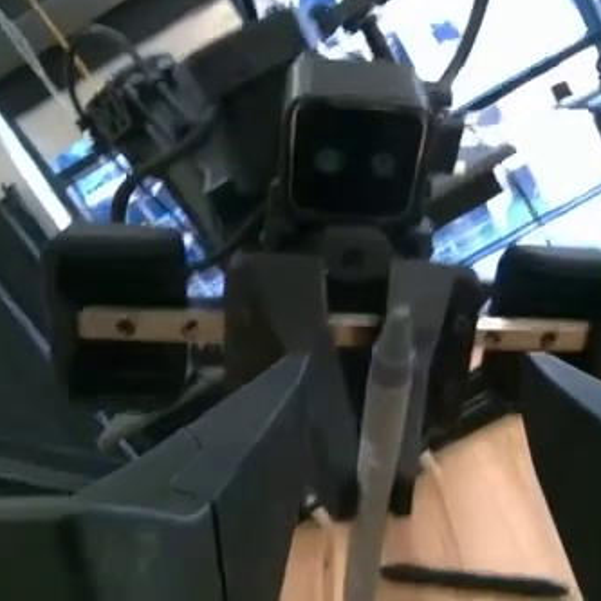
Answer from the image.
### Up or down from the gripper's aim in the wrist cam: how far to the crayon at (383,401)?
Down by 1.2 cm

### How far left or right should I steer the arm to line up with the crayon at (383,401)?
Left by 0.7 cm

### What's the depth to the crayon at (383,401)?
12.3 cm

